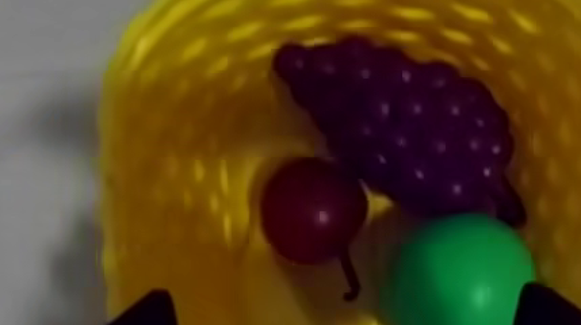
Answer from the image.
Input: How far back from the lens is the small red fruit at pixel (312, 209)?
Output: 0.238m
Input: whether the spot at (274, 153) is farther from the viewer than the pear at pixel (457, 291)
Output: yep
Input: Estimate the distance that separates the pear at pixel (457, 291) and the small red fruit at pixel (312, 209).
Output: 0.075m
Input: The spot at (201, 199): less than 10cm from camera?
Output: nope
